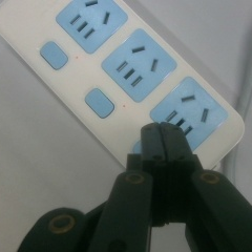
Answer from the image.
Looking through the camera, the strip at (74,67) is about 14.2 cm away.
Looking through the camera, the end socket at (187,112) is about 13.2 cm away.
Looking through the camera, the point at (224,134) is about 13.0 cm away.
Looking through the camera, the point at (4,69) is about 17.9 cm away.
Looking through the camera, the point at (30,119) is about 17.4 cm away.
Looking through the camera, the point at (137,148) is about 13.5 cm away.
